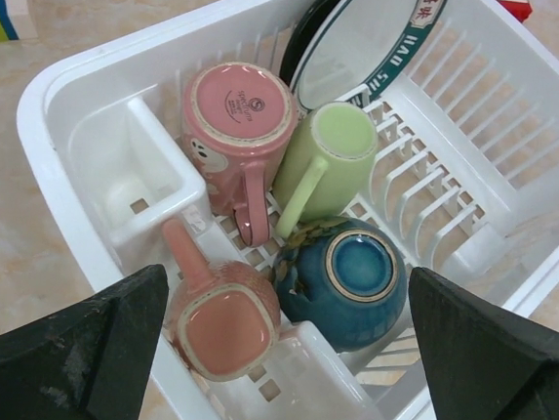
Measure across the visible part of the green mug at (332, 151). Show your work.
Physical size: about 11.3 cm
Opposite edges: (304, 221), (351, 104)
Size in pixels = sqrt((351 - 304)^2 + (221 - 104)^2) = 126 px
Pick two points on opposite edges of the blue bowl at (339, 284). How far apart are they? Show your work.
Physical size: about 11.1 cm
Opposite edges: (287, 243), (398, 317)
Size in pixels = sqrt((398 - 287)^2 + (317 - 243)^2) = 133 px
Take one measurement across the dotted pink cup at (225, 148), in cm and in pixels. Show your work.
Physical size: about 7.4 cm
Opposite edges: (182, 138), (279, 161)
Size in pixels = sqrt((279 - 182)^2 + (161 - 138)^2) = 100 px
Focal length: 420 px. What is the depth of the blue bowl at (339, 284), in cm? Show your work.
Distance = focal length * physical size / size in pixels = 420 * 11.1 / 133 = 35.1 cm
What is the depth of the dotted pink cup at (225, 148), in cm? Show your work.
Distance = focal length * physical size / size in pixels = 420 * 7.4 / 100 = 31.1 cm
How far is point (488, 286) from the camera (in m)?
0.329
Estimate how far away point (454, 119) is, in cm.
48.3
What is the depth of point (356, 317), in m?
0.330
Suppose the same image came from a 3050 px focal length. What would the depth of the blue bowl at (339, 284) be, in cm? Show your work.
Distance = focal length * physical size / size in pixels = 3050 * 11.1 / 133 = 254.5 cm
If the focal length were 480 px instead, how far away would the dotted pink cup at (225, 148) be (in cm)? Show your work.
Distance = focal length * physical size / size in pixels = 480 * 7.4 / 100 = 35.5 cm
